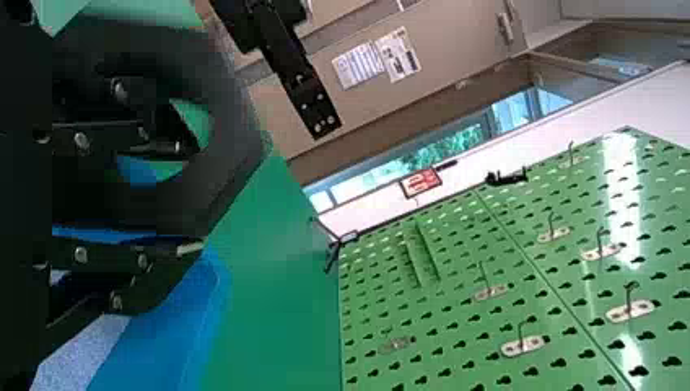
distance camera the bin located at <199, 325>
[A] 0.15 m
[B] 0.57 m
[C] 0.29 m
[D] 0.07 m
[C]
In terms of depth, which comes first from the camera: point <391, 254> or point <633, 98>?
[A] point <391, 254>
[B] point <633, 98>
[A]
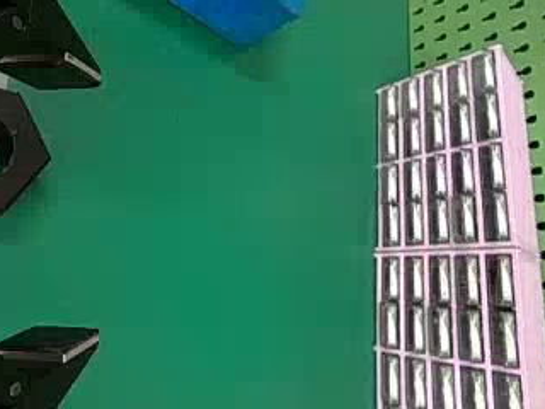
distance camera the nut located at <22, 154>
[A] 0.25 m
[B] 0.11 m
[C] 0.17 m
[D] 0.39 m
[A]
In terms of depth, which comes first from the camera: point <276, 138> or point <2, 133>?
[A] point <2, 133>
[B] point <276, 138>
[A]
